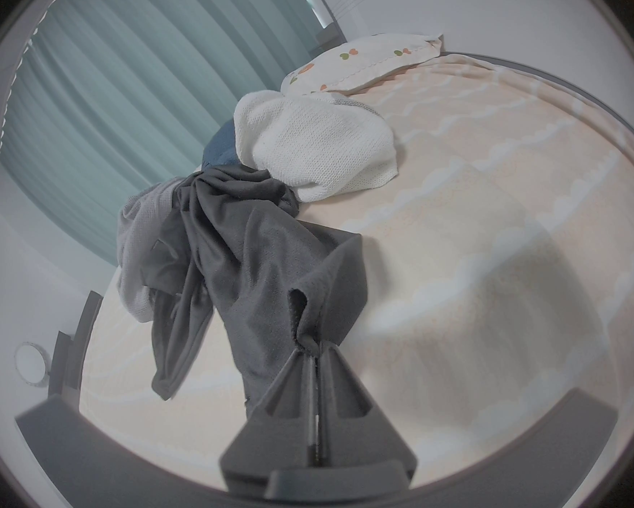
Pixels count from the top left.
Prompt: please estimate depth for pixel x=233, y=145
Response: 20.0 centimeters.

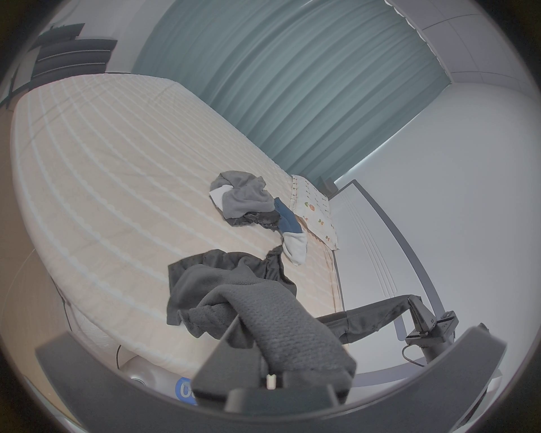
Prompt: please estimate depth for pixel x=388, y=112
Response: 108.4 centimeters.

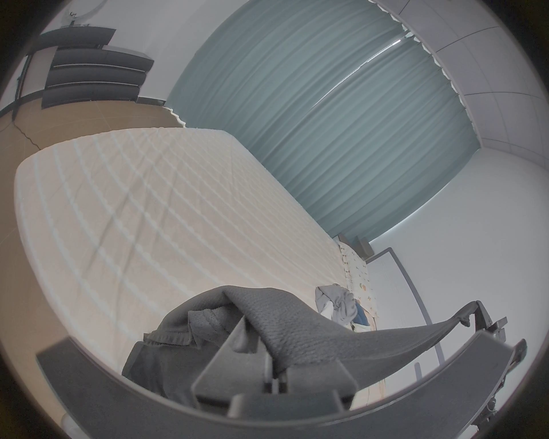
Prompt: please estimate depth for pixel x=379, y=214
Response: 155.0 centimeters.

